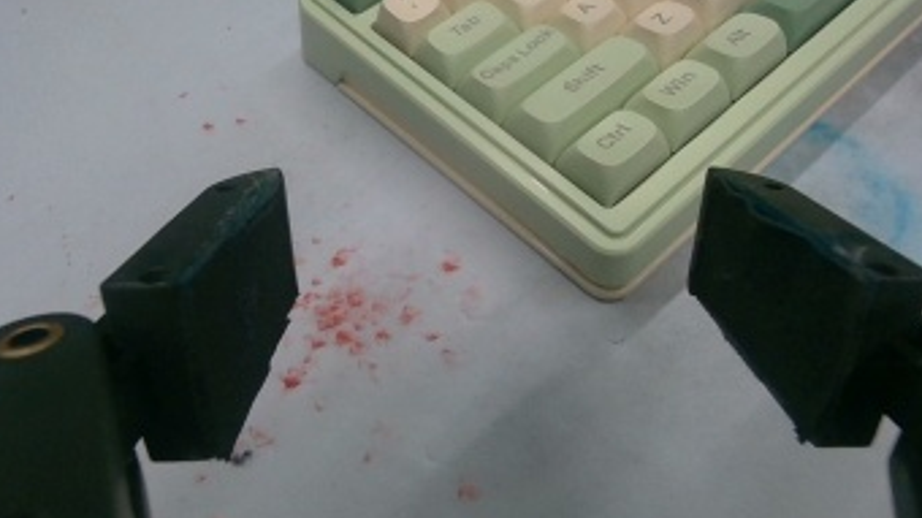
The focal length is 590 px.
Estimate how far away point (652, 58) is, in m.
0.15
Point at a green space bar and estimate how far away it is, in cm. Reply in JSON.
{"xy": [801, 1], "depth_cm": 15.4}
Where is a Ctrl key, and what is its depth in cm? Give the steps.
Position in the image: (622, 150)
Edges: (581, 186), (652, 123)
Size in the image = sqrt((652 - 581)^2 + (186 - 123)^2) = 95 px
True size: about 2.2 cm
Distance from the camera = focal length * true size / size in the image = 590 * 2.2 / 95 = 13.7 cm
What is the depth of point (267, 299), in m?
0.10
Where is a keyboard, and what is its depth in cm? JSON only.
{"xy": [592, 58], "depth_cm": 15.3}
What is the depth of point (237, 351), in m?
0.09
